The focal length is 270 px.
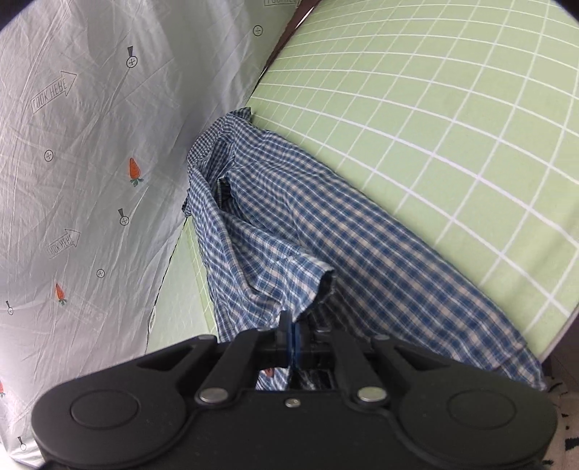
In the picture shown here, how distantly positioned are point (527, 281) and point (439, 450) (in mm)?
139

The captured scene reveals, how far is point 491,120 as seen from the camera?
15.0 cm

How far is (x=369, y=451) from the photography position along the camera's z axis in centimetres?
3.9

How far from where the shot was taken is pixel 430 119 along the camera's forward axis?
0.195m

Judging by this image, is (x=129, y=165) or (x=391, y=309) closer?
(x=391, y=309)

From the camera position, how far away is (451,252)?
0.162 metres

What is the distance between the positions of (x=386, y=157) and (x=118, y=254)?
0.709m

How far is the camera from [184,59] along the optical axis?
0.444 meters

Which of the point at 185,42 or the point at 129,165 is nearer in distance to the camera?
the point at 185,42

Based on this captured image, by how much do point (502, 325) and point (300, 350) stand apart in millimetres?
105

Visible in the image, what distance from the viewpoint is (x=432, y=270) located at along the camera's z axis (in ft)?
0.476

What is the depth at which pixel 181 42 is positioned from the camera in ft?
1.357

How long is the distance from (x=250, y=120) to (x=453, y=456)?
0.579 m

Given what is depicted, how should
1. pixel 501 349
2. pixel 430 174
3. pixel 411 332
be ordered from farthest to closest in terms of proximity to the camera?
pixel 430 174 → pixel 411 332 → pixel 501 349

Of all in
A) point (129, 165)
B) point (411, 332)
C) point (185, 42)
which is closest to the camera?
point (411, 332)

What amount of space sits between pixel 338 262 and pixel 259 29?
574 mm

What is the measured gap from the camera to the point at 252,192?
345 mm

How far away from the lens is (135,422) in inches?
1.60

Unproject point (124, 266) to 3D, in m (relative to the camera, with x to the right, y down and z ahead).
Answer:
(-0.484, 0.046, 0.652)

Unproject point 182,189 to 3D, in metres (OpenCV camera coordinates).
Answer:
(-0.289, -0.154, 0.633)

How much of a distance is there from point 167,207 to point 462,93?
66.9cm

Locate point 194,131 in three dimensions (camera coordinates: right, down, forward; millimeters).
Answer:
(-242, -283, 565)
